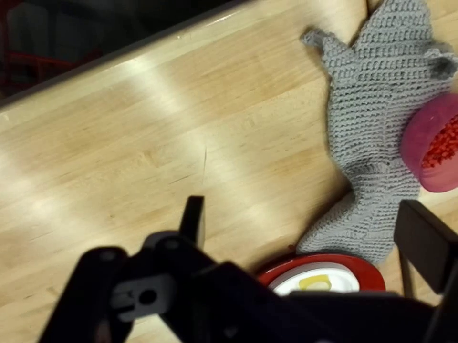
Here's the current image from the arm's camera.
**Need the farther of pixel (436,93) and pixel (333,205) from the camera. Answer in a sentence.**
Pixel (333,205) is the farther one.

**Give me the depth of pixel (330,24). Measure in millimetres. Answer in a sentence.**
I'd estimate 348 mm.

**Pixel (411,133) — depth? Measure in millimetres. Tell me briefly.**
384 mm from the camera.

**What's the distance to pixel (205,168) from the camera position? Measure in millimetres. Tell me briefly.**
Roughly 415 mm.

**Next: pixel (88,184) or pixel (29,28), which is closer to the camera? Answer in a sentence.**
It's pixel (88,184).

